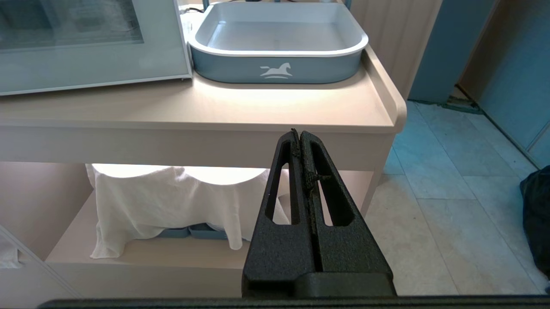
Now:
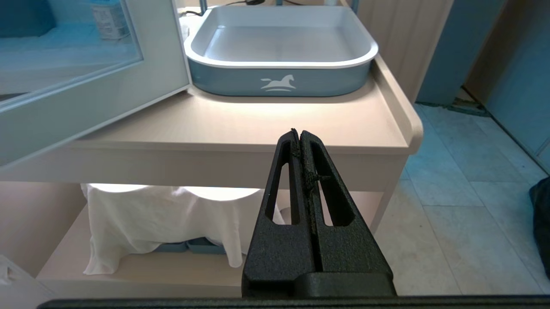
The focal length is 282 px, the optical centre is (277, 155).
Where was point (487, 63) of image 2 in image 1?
[481, 62]
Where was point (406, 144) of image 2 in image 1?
[392, 123]
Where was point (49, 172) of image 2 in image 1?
[64, 152]
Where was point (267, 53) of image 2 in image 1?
[265, 46]
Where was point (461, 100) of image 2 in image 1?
[455, 98]
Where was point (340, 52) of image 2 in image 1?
[334, 43]
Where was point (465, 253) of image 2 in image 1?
[457, 244]
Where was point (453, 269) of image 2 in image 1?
[445, 258]
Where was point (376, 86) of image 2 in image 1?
[367, 75]
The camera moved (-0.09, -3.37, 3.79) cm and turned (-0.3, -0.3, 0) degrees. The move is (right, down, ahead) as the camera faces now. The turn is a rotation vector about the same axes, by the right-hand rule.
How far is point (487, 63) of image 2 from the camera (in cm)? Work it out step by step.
In image 1: (481, 62)
Lens distortion: small
Corrected for the turn = (481, 62) rotated by (0.3, 0.3, 0) degrees = (484, 60)
Disparity in x = 484 - 487 = -3 px, too small to triangulate
Depth by eye ≈ 191.7 cm
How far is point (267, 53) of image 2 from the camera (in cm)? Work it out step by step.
In image 1: (265, 46)
Lens distortion: small
Corrected for the turn = (265, 46) rotated by (0.3, 0.3, 0) degrees = (266, 44)
Disparity in y = 44 - 53 = -9 px, too small to triangulate
Depth by eye ≈ 59.9 cm
